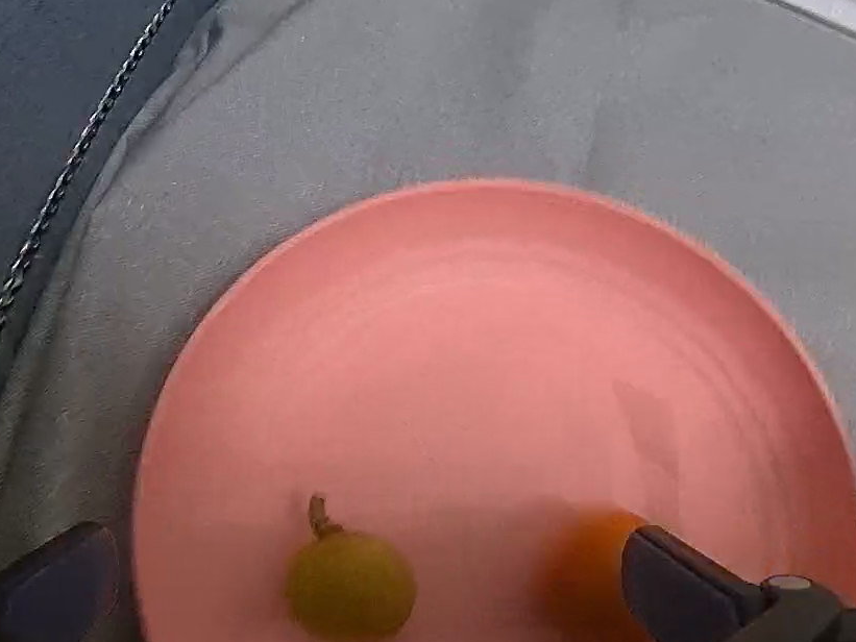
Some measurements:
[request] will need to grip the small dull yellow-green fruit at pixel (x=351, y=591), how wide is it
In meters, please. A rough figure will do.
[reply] approximately 0.03 meters
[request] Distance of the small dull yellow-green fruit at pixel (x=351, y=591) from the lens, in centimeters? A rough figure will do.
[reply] approximately 18 centimeters
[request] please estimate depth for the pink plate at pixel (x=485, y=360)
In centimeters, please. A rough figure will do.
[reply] approximately 22 centimeters
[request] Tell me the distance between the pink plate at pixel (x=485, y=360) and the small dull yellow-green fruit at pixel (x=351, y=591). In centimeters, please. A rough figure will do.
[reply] approximately 8 centimeters
